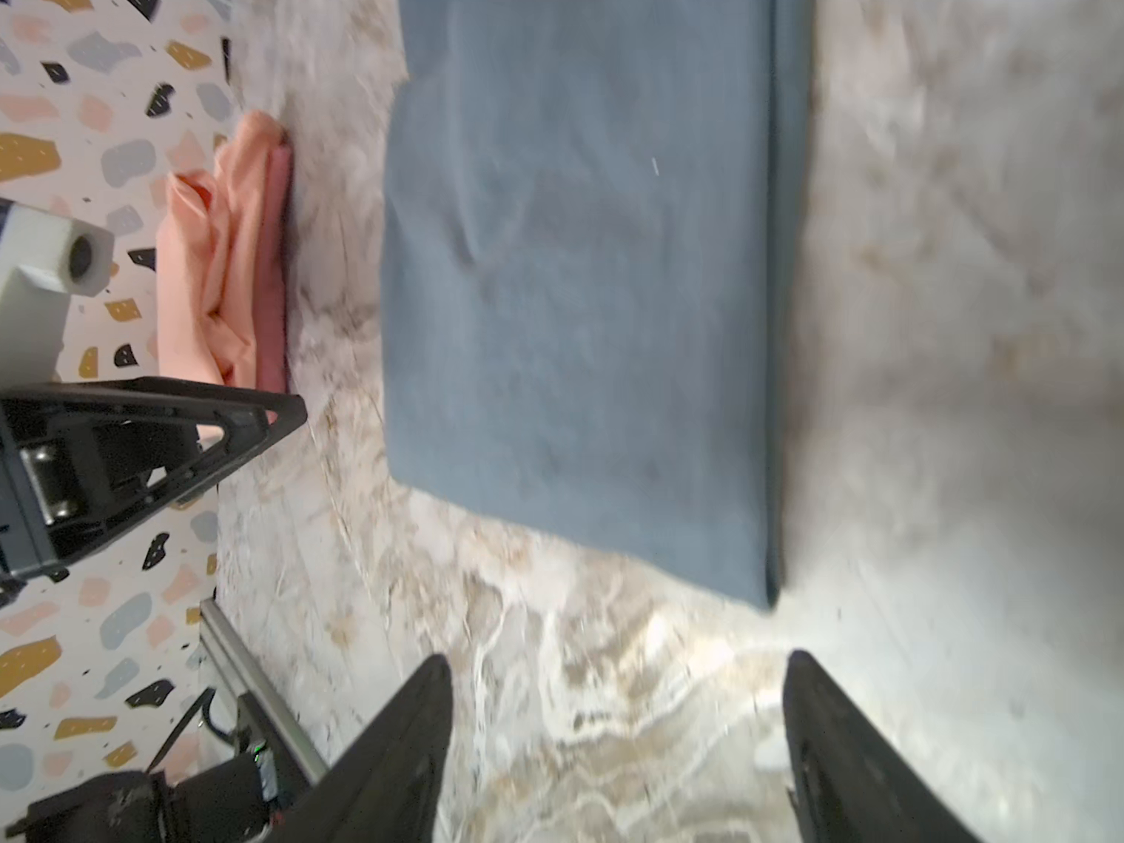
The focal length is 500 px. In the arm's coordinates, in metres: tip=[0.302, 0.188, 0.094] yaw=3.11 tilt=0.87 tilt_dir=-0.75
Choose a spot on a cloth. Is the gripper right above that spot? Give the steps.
Cloth: pixel (579, 263)
Spot straight below the gripper: (769, 589)
Offset right in the picture ≈ -0.063 m
Offset up in the picture ≈ 0.101 m
Picture right, in the arm's axes = (cos(yaw), sin(yaw)) = (cos(3.11), sin(3.11)) = (-1.000, 0.032)
Picture up, in the arm's axes = (-sin(yaw), cos(yaw)) = (-0.032, -1.000)
Move = offset right * picture right + offset up * picture up = -0.063 * (-1.000, 0.032) + 0.101 * (-0.032, -1.000) = (0.060, -0.103) m
Target = tip + move = (0.302, 0.188) + (0.060, -0.103) = (0.362, 0.085) m
Distance to move = sqrt(0.060^2 + (-0.103)^2) = 0.119 m
Lined up (within 0.02 m)? 0.119 >= 0.02, so no
